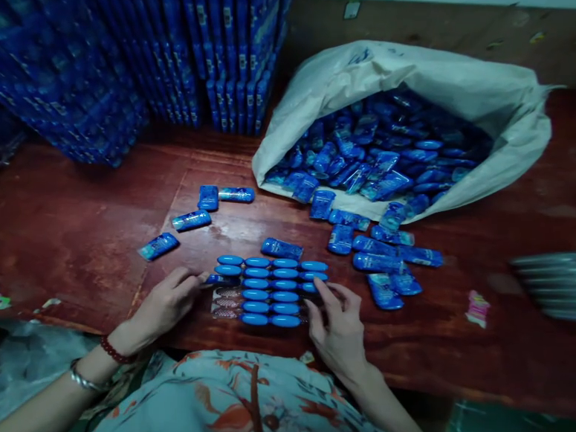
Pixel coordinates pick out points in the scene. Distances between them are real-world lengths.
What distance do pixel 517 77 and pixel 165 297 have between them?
0.594 m

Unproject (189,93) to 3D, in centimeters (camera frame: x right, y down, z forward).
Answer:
(-19.5, -32.3, 43.9)

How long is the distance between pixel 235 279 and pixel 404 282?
0.271m

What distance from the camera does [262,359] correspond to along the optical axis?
31.3 cm

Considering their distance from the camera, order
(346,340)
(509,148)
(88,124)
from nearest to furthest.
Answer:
(346,340)
(88,124)
(509,148)

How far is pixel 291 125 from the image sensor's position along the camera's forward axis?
408 mm

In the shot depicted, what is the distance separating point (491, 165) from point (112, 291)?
2.140 ft

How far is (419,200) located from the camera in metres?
0.484

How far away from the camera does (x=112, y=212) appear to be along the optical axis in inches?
15.38

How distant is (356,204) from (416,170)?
0.135 m

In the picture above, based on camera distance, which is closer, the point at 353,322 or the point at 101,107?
the point at 353,322

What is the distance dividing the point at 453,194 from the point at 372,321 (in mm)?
300

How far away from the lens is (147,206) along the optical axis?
0.410m

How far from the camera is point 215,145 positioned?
52.7 centimetres

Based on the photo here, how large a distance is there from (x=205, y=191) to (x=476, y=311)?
1.718 feet

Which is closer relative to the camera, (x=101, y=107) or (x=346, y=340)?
(x=346, y=340)

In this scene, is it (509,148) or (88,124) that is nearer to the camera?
(88,124)

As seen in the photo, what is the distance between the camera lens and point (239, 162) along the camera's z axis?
50.9 cm

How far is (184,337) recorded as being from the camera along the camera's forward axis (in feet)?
1.075

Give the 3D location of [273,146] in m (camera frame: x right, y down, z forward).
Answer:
(-0.030, -0.164, 0.425)

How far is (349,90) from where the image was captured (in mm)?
384

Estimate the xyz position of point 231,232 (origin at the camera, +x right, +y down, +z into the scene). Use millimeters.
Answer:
(-106, 41, 423)

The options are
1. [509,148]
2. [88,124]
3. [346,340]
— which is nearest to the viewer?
[346,340]
